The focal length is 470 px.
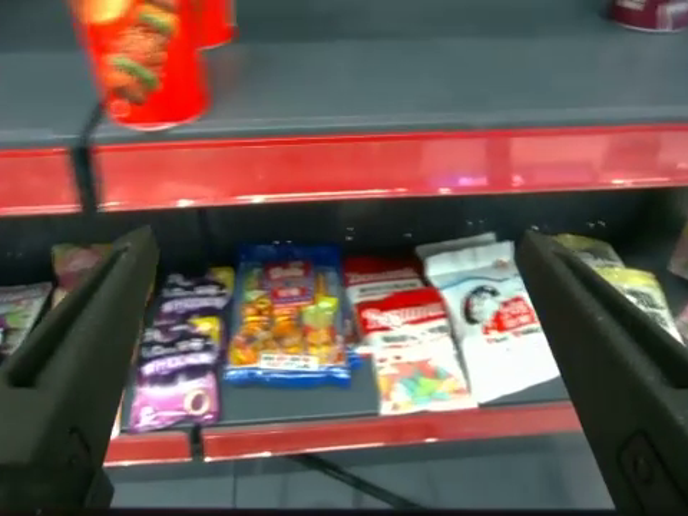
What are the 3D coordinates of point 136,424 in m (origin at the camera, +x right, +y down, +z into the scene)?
(-0.249, 0.201, 0.544)

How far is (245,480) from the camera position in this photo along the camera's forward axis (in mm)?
884

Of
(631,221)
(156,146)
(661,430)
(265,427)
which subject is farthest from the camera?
(631,221)

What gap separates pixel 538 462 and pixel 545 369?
432 millimetres

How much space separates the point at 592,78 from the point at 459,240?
0.42m

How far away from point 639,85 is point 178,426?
554 mm

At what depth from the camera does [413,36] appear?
40.7 centimetres

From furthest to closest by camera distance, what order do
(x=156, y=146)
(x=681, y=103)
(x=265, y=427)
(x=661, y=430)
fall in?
(x=265, y=427) > (x=681, y=103) > (x=156, y=146) > (x=661, y=430)

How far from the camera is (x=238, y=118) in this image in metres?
0.29

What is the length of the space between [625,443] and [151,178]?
0.27 metres

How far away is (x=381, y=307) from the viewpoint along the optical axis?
657mm

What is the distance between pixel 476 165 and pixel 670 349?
231mm

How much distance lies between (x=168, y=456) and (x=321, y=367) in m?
0.22

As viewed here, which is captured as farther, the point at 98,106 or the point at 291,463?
the point at 291,463

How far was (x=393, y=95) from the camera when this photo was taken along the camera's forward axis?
1.068ft

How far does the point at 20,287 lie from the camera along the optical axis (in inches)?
27.13

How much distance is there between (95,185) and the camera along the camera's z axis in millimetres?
283

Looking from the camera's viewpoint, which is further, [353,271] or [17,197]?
[353,271]

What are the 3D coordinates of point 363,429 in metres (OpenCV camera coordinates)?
(0.023, 0.215, 0.590)

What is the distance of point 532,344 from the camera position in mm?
652

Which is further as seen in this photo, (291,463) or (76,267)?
(291,463)

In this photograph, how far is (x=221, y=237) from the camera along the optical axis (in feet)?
2.35

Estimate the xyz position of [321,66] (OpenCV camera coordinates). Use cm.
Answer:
(-1.8, -14.3, 35.7)
